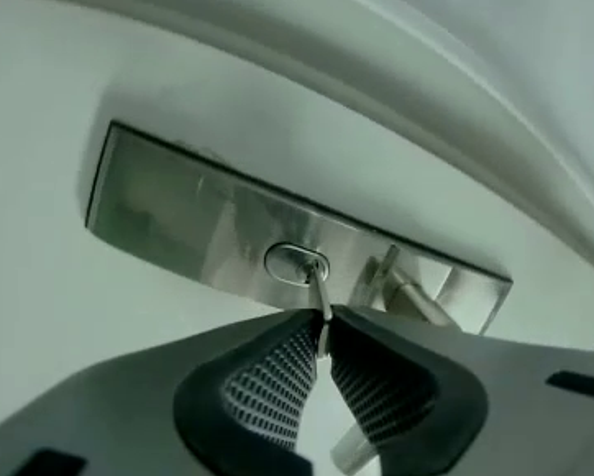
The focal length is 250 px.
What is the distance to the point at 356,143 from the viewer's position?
12.8 centimetres

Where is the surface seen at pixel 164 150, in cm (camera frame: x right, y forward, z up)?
(-6.8, 11.3, 4.2)

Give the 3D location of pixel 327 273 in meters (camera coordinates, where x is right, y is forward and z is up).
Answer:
(0.018, 0.146, -0.021)

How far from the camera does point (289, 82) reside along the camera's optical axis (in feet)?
0.369

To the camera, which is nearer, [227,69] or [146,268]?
[227,69]

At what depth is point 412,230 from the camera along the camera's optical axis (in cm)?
15.0

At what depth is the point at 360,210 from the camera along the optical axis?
0.140m

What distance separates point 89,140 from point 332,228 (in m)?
0.147

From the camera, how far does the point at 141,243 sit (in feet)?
0.430

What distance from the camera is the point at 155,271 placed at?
0.491 feet

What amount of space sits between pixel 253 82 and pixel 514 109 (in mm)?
251

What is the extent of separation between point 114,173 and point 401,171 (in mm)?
163

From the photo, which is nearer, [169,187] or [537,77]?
[169,187]

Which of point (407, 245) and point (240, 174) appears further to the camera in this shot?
point (407, 245)

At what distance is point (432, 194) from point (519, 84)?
0.204m

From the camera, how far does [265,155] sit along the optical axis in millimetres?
123

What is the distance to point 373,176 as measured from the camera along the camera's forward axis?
13.5 centimetres

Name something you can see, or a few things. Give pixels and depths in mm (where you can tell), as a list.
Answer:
- lock cylinder (294, 261): 142 mm
- steel lock plate (161, 202): 123 mm
- key (319, 297)
- lever handle (412, 292): 147 mm
